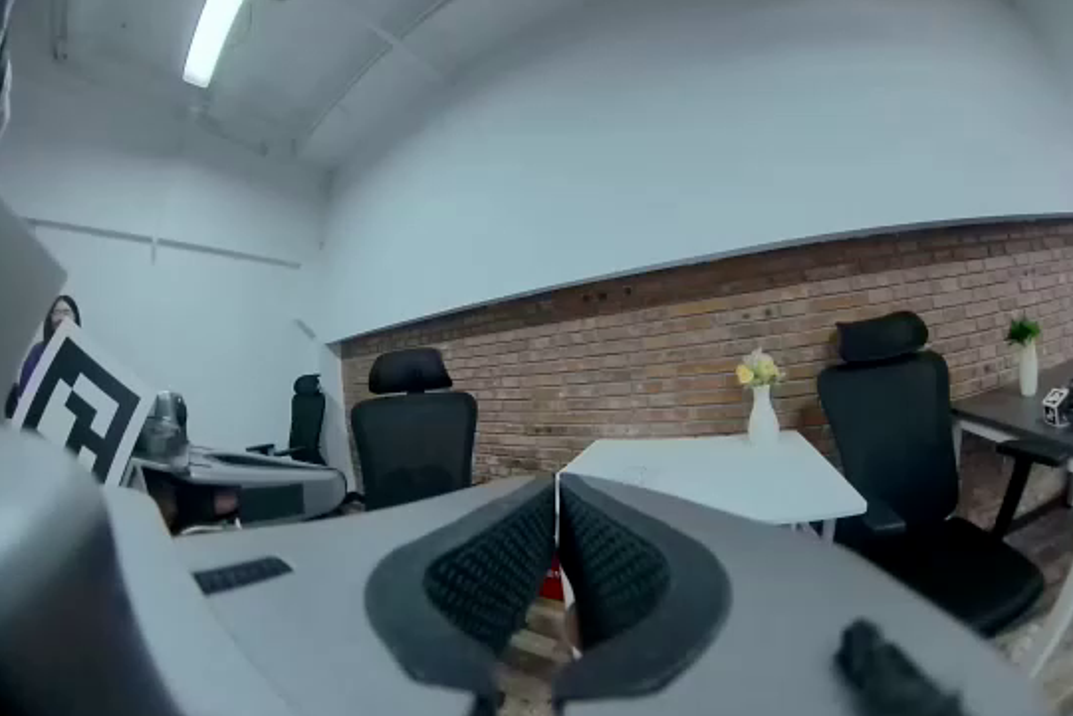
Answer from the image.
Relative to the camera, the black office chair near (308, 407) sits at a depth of 190.1cm.
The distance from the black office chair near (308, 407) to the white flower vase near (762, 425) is 282.1cm.
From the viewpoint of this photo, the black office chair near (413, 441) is 108.9cm away.
